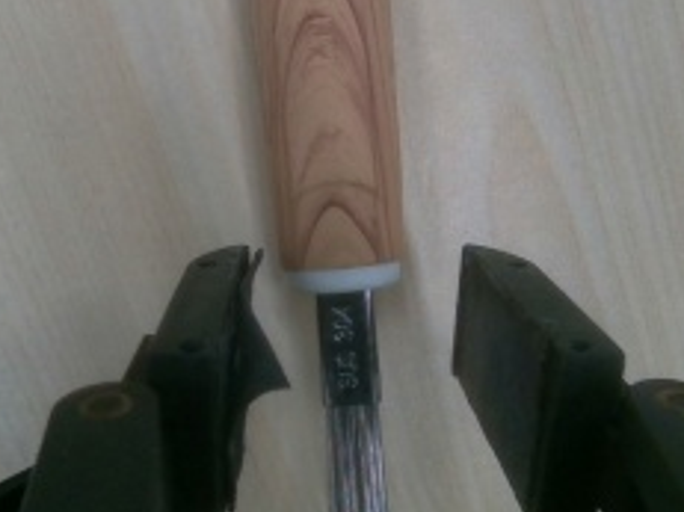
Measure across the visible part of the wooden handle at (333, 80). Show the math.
Real size ≈ 2.3 cm
Edge pixels: (262, 87), (392, 76)
Size in the image = sqrt((392 - 262)^2 + (87 - 76)^2) = 130 px
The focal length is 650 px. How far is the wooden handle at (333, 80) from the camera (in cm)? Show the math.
Depth = focal length * real size / size in the image = 650 * 2.3 / 130 = 11.5 cm
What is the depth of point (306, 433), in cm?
13.7
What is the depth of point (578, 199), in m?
0.133
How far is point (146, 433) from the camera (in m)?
0.064
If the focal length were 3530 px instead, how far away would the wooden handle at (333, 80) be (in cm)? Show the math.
Depth = focal length * real size / size in the image = 3530 * 2.3 / 130 = 62.5 cm
